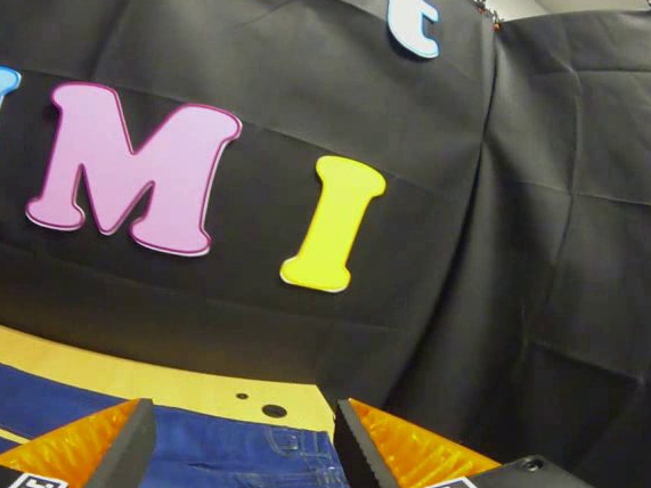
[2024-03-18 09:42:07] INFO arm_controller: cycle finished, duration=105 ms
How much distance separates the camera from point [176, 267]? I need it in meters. 0.688 m
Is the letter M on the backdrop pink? Yes, the M is pink with a darker edge.
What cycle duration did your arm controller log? 105 ms
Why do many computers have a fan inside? The fan moves air over hot parts such as the processor to keep them from overheating.
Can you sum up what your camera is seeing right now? I see my gripper's orange-padded fingers in front of blue denim on a light wooden table, with a black cloth backdrop behind it carrying colourful cut-out letters.
